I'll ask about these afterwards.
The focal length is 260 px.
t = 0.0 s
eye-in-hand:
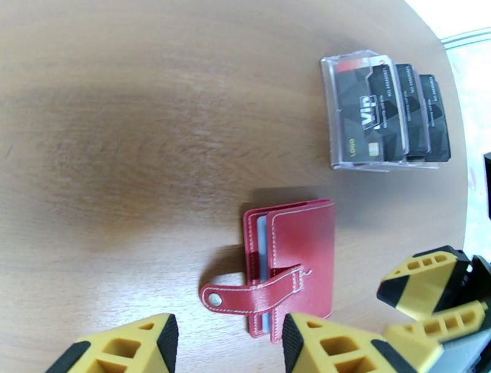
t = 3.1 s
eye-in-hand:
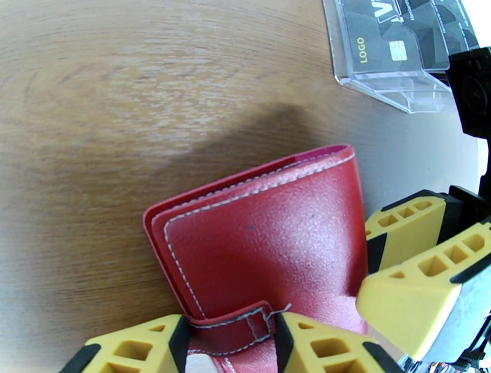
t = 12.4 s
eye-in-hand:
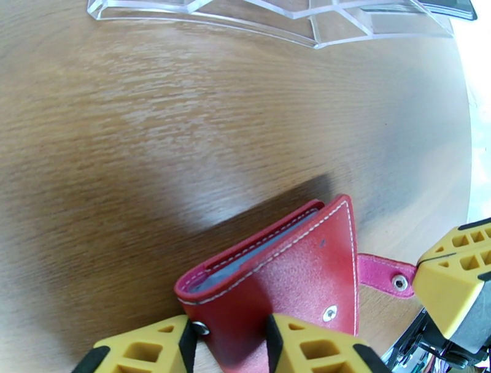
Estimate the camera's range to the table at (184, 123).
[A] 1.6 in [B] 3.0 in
B
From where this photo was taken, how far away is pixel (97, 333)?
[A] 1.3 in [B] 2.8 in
B
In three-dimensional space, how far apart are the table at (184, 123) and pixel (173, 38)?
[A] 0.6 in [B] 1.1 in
B
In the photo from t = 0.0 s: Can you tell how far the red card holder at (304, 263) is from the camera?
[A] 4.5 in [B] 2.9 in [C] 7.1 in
C
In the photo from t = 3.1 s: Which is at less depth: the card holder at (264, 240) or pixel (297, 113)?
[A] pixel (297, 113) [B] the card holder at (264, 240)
B
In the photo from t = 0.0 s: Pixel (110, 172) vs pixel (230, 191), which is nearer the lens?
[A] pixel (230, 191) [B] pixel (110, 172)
B
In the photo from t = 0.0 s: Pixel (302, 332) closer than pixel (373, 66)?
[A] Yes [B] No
A
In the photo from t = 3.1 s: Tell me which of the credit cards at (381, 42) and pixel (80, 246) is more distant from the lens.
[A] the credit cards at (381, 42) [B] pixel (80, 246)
A
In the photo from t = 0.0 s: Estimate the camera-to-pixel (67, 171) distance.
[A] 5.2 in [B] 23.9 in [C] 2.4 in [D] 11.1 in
A
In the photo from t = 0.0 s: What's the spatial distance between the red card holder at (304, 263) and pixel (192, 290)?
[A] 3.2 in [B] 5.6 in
A
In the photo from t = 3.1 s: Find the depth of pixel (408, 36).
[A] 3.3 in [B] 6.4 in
A
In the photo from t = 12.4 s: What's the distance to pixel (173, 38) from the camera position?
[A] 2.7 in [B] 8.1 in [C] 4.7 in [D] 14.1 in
A
